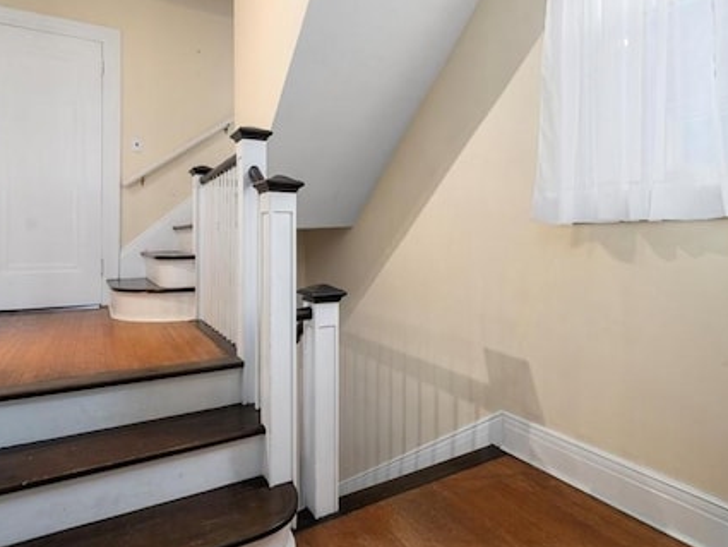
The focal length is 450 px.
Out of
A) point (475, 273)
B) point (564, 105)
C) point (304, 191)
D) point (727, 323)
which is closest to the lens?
point (727, 323)

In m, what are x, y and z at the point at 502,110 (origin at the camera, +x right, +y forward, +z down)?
(0.62, 2.05, -0.74)

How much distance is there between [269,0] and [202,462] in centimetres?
220

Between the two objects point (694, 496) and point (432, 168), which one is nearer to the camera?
point (694, 496)

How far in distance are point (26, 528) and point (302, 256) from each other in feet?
9.16

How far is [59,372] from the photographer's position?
1741mm

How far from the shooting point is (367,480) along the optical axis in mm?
2957

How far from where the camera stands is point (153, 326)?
257 centimetres

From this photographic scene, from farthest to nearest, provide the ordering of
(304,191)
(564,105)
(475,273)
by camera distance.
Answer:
(304,191)
(475,273)
(564,105)

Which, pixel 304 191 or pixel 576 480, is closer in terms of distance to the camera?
pixel 576 480

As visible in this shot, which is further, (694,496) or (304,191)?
(304,191)

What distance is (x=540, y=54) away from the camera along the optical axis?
6.10ft

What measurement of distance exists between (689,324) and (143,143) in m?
3.53

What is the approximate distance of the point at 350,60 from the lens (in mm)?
2162

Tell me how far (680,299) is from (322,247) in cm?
253

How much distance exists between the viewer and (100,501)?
1434 mm

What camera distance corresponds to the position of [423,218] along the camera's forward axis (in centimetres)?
257

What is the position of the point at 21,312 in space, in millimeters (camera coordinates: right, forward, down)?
(-2328, 2972, 261)

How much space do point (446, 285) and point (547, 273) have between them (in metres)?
0.61

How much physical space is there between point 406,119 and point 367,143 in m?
0.26

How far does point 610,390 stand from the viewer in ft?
5.73

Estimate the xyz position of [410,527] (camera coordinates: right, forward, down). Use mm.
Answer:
(150, 1641, 859)

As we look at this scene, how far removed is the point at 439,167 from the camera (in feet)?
7.99
